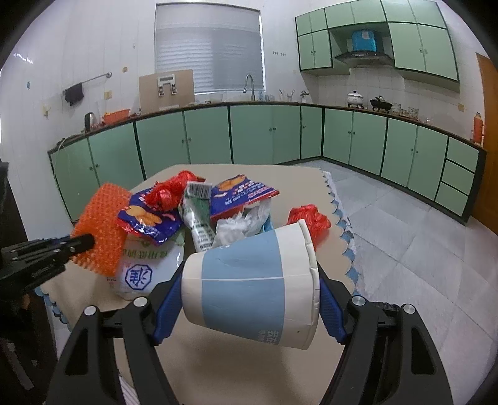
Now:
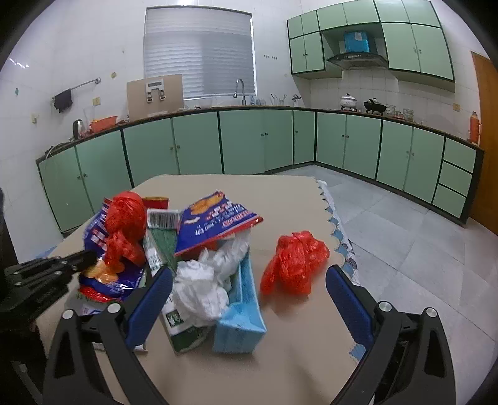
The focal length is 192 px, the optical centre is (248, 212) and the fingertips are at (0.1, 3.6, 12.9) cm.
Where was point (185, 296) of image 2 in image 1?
[226, 241]
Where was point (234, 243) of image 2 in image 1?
[259, 208]
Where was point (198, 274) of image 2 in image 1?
[235, 226]
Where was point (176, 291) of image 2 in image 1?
[219, 238]
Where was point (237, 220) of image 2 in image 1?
[260, 192]
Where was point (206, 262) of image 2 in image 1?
[240, 220]
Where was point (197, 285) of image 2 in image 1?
[235, 232]
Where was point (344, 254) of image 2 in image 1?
[343, 227]
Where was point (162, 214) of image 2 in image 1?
[199, 185]
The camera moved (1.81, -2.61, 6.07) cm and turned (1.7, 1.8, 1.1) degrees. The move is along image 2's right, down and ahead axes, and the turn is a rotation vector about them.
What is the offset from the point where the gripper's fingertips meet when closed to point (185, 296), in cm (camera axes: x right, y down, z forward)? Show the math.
In image 1: (226, 241)
Lens distortion: too large to triangulate
Depth ≈ 12.9 cm
Right of the camera ≈ -4.8 cm
Down from the camera ≈ 6.3 cm
From the fingertips = (right, down, depth) − fingertips = (-4.8, 6.3, 12.9) − (0.1, 3.6, 12.9) = (-4.9, 2.7, 0.0) cm
Would closing now pinch that exact spot? no
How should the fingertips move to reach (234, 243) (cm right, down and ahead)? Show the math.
In image 1: (259, 208)
Lens distortion: small
Without the rotation = (259, 208) rotated by (-1.7, -1.8, -1.1) degrees = (253, 214)
Parallax in y = 214 − 243 = -29 px
Pixels from centre = 214 − 212 = 2 px
Depth = (focal length × move down − pixels from centre × move ahead) / parallax = (192 × (-2.61) − 2 × 6.07) / (-29) = (-501.12 − 12.14) / (-29) = -513.26 / (-29) = 17.7 cm
Right of the camera = (x − centre x) × depth / focal length = (234 − 248) × 17.7 / 192 = -1.3 cm
Down from the camera = (y − centre y) × depth / focal length = (243 − 212) × 17.7 / 192 = 2.9 cm
From the fingertips = (right, down, depth) − fingertips = (-1.3, 2.9, 17.7) − (0.1, 3.6, 12.9) = (-1.4, -0.7, 4.8) cm
Would closing now pinch that exact spot? no
